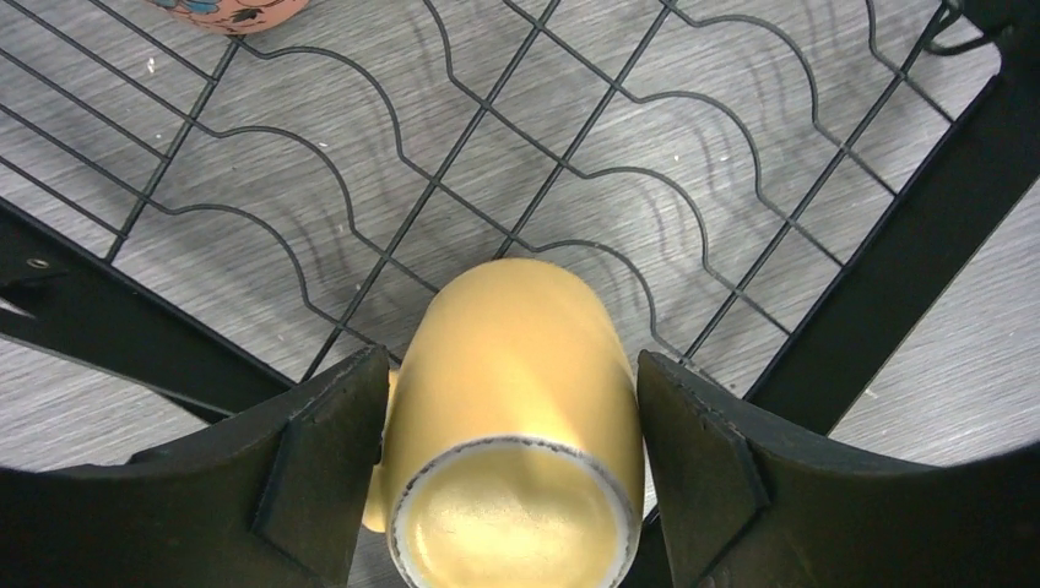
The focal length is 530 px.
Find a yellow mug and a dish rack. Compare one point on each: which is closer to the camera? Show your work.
Yellow mug: at (503, 507), depth ≈ 11.4 cm
Dish rack: at (81, 312), depth ≈ 17.2 cm
Depths: 11.4 < 17.2
Closer: yellow mug
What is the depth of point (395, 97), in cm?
22.1
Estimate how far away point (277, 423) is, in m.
0.089
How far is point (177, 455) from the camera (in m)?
0.074
